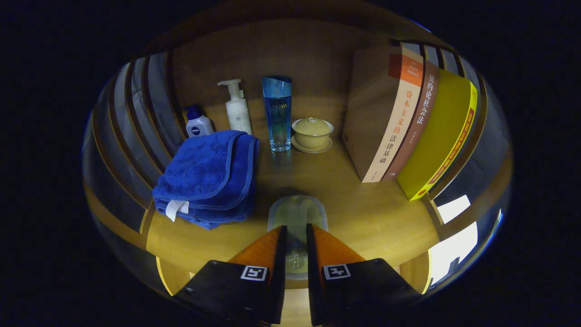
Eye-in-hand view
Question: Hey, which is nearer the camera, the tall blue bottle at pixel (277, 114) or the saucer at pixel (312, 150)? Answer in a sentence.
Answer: That's the tall blue bottle.

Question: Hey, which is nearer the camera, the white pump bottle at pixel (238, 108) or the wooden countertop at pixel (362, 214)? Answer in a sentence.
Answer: That's the wooden countertop.

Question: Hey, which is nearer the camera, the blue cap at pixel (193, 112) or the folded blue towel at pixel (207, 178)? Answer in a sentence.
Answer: That's the folded blue towel.

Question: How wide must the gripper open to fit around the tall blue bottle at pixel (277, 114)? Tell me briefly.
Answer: Roughly 0.05 meters.

